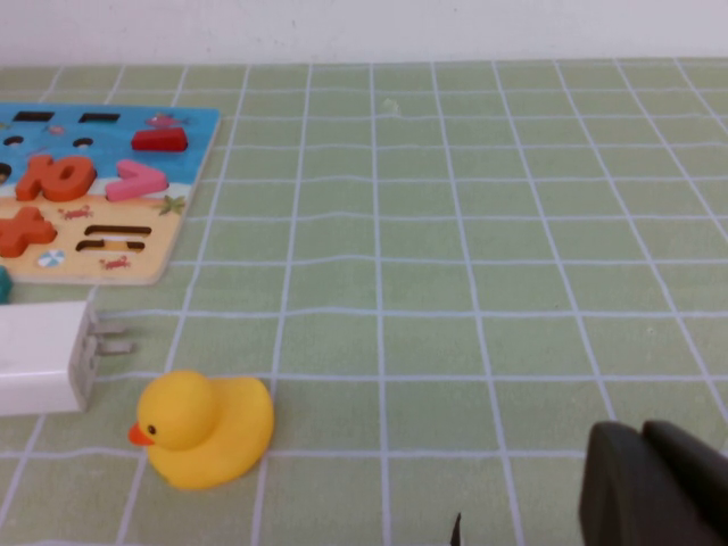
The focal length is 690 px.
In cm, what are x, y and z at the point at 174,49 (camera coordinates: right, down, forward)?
(-14.7, -18.9, 56.4)

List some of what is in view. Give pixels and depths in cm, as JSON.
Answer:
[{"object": "board", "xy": [172, 216], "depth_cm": 41.8}, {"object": "table", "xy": [456, 229], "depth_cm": 42.1}]

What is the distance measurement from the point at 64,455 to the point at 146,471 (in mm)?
38

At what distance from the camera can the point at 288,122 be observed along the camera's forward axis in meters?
0.51

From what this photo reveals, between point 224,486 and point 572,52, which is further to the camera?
point 572,52

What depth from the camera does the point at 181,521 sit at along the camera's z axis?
0.932 ft

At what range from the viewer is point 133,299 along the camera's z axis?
372 millimetres

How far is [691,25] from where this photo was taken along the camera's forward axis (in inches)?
22.58

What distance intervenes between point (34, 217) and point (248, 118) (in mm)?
174

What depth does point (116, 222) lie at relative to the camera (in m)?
0.41

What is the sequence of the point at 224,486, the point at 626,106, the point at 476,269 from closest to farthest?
1. the point at 224,486
2. the point at 476,269
3. the point at 626,106

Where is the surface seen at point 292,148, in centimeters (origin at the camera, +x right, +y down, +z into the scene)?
(-4.3, -9.3, 48.2)

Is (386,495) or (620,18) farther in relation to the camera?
(620,18)

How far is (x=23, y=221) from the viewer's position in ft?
1.30

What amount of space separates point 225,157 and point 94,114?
0.11m

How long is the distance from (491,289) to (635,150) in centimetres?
18.6

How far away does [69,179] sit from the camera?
1.398 feet

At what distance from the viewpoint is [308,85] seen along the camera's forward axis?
21.50 inches
